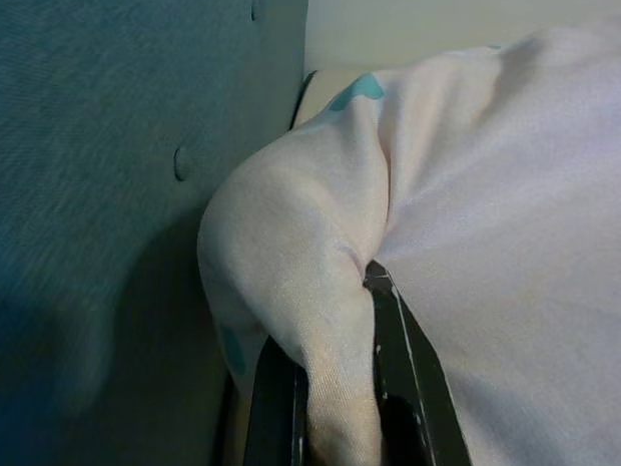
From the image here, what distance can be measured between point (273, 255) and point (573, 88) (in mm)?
116

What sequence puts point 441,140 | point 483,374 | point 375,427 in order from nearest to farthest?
point 375,427 → point 483,374 → point 441,140

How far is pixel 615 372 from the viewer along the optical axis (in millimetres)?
93

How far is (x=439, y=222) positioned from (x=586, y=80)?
72 mm

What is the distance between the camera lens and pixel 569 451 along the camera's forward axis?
8.1 cm

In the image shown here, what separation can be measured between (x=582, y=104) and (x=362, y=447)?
12.5cm

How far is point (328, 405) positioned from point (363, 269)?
3.2cm

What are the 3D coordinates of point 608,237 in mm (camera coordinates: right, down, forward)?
(87, 1, 118)

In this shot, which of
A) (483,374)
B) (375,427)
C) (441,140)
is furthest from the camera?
(441,140)

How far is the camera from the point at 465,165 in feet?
0.395

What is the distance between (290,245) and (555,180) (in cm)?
9.3

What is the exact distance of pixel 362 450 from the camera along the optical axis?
0.063 m

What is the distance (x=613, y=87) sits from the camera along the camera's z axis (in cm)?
13.3

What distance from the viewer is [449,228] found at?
0.118 m

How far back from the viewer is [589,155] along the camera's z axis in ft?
0.415

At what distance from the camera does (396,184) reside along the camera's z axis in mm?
115

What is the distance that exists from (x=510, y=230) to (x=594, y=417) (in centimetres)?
5.2

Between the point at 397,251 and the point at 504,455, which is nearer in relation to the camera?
the point at 504,455

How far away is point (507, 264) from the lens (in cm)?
11.5

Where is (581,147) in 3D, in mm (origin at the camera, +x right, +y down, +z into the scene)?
(85, -27, 126)

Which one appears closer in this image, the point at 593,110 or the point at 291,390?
the point at 291,390

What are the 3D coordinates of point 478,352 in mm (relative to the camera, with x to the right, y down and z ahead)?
(40, 28, 97)

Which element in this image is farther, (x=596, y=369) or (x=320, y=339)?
(x=596, y=369)
